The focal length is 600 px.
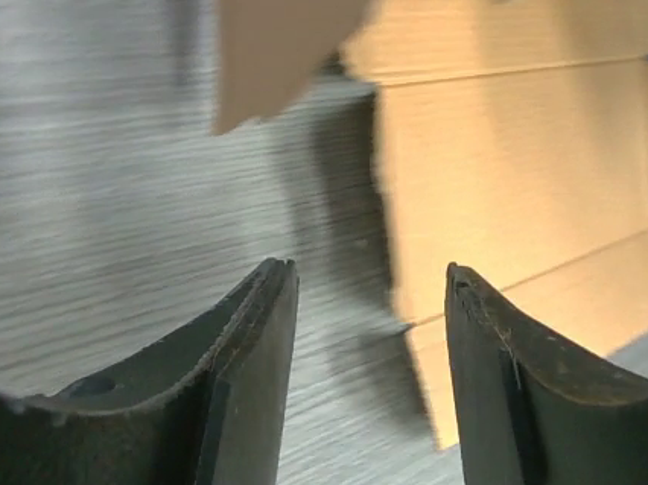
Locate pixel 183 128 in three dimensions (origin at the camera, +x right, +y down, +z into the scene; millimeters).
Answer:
(-41, -34, 180)

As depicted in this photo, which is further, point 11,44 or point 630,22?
point 630,22

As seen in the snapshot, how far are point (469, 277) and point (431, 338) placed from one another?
0.347 feet

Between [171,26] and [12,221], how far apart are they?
0.07 meters

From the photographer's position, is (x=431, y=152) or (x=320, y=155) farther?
(x=431, y=152)

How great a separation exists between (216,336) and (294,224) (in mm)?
105

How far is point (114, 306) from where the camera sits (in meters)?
0.18

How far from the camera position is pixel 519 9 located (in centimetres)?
24.0

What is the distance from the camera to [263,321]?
4.44 inches

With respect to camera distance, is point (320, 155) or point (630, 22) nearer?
point (320, 155)

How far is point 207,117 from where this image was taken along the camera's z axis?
18.3 centimetres

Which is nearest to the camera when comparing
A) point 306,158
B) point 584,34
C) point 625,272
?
point 306,158

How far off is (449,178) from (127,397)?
18.0cm

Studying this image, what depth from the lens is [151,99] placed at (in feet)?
0.57

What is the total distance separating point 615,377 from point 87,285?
0.462 ft

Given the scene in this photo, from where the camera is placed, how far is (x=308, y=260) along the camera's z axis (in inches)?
8.08

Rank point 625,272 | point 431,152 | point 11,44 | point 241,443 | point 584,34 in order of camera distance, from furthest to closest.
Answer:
point 625,272, point 584,34, point 431,152, point 11,44, point 241,443

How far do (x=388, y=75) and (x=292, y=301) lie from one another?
101 millimetres

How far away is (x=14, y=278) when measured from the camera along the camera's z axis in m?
0.16

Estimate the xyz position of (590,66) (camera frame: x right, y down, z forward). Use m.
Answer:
(0.127, -0.084, 0.268)

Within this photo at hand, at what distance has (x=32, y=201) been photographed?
6.41 inches

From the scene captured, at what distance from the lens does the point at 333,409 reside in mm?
216

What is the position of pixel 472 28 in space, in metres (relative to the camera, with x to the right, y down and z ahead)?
(0.059, -0.086, 0.230)
